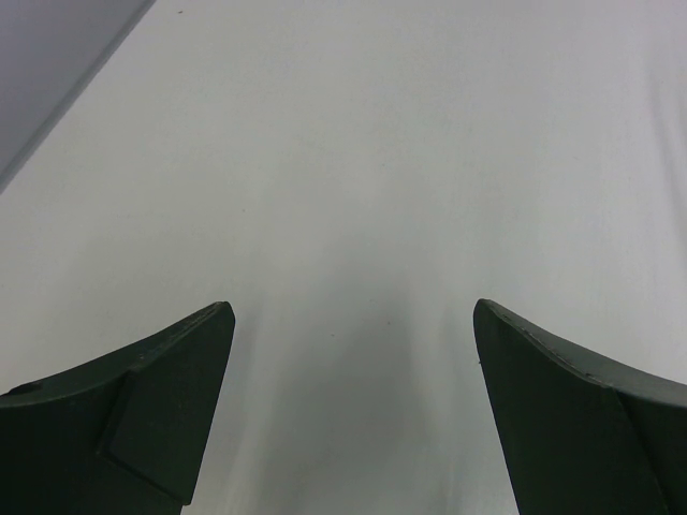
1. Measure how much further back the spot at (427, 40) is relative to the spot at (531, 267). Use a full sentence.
The camera's distance to the spot at (427, 40) is greater than its distance to the spot at (531, 267) by 7.7 cm.
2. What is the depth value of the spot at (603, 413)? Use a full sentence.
The z-distance from the camera to the spot at (603, 413) is 7.2 cm.
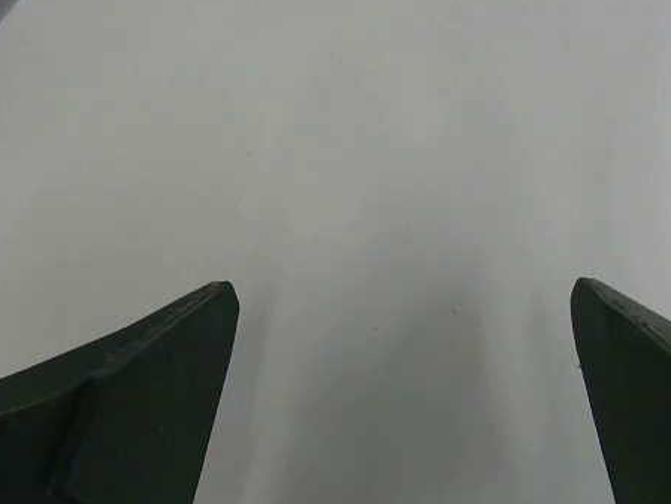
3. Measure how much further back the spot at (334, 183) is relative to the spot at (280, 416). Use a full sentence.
The camera's distance to the spot at (334, 183) is greater than its distance to the spot at (280, 416) by 3.2 cm.
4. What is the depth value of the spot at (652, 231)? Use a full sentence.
The z-distance from the camera to the spot at (652, 231) is 19.9 cm.
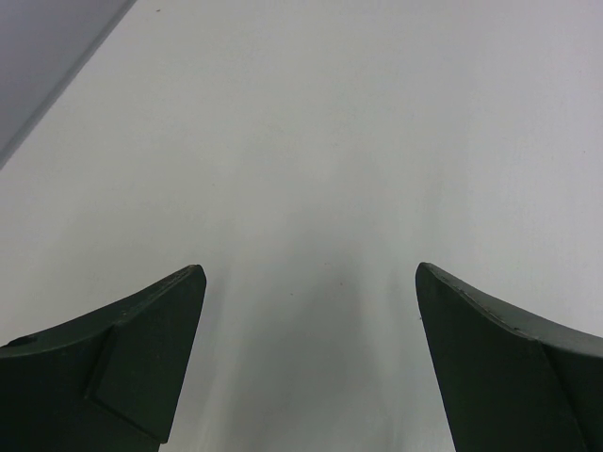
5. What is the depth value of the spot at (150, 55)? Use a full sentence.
The z-distance from the camera to the spot at (150, 55) is 27.8 cm.
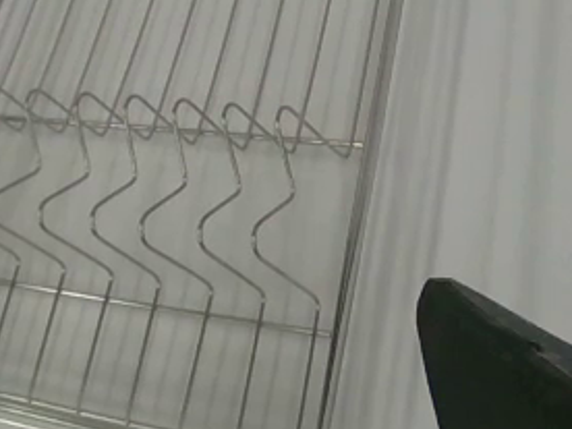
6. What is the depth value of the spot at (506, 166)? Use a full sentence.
The z-distance from the camera to the spot at (506, 166) is 46.4 cm.
